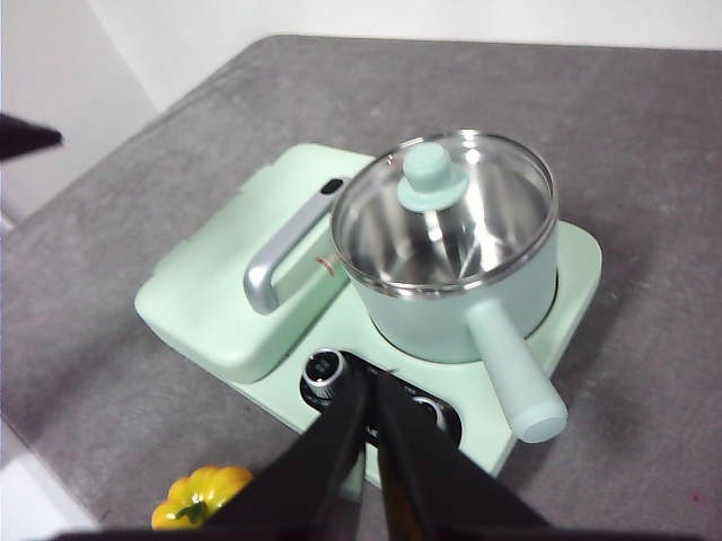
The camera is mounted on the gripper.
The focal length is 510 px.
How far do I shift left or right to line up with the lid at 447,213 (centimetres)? right by 5.2 cm
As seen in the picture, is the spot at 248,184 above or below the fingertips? above
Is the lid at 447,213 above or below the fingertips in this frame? above
